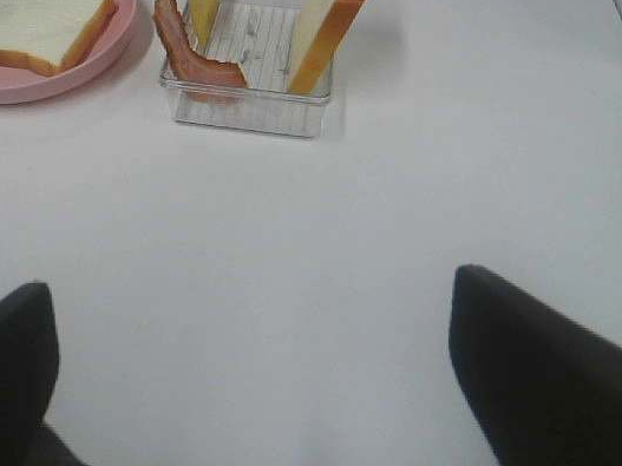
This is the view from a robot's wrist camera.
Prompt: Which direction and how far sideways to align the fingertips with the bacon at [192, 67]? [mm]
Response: 33 mm to the left, roughly.

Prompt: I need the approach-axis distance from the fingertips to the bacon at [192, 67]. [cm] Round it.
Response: About 36 cm, forward only.

